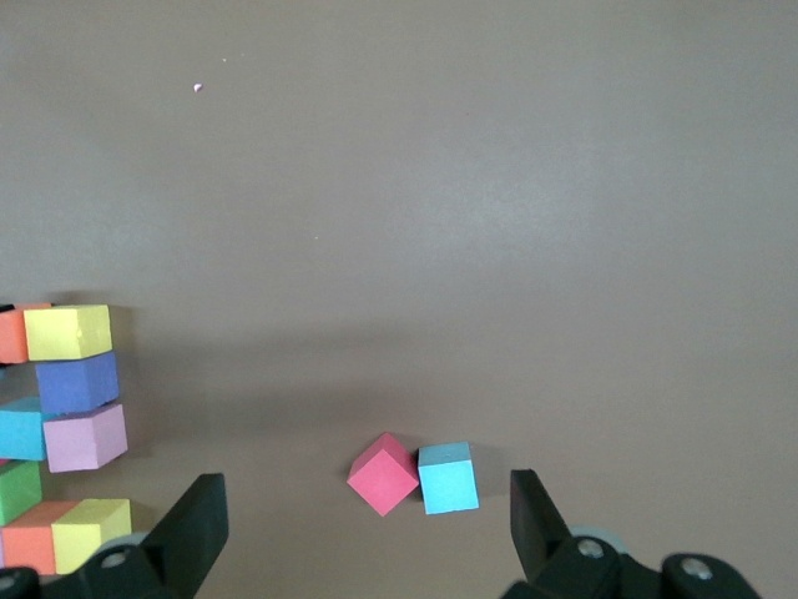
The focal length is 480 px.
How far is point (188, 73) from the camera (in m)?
0.579
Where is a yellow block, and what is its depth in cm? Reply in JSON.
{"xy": [97, 521], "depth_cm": 57.1}
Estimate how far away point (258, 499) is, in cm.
61.8
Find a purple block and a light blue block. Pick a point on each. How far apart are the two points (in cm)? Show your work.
Purple block: at (72, 386), depth ~ 55.4 cm
Light blue block: at (447, 477), depth ~ 55.1 cm
Gap across the image ~ 44.5 cm
Depth gap = 55.4 - 55.1 = 0.3 cm
Distance = sqrt(gap across the image**2 + depth gap**2) = sqrt(44.5**2 + 0.3**2) = 44.5 cm
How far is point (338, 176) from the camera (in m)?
0.582
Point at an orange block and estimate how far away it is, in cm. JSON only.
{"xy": [29, 535], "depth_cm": 56.9}
